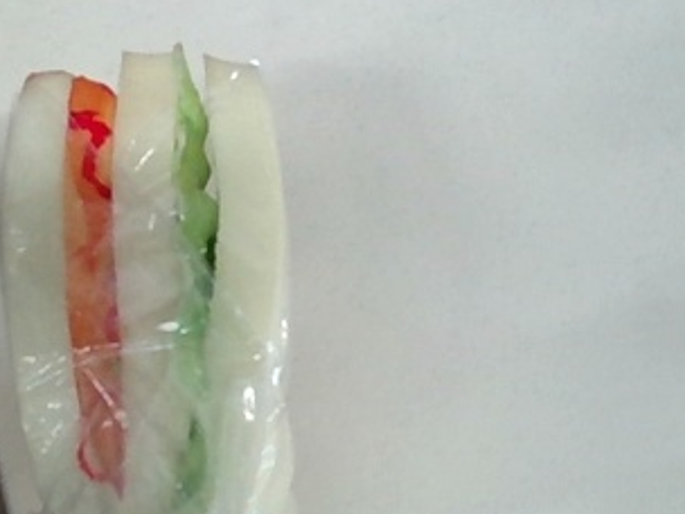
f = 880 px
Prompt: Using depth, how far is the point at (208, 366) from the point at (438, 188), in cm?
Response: 13.3 cm

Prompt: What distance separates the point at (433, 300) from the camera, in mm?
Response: 253 mm

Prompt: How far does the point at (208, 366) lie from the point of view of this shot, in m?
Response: 0.128 m

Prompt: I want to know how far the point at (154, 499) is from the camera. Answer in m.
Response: 0.121 m

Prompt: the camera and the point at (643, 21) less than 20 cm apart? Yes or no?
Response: no

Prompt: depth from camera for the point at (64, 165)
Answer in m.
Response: 0.135 m

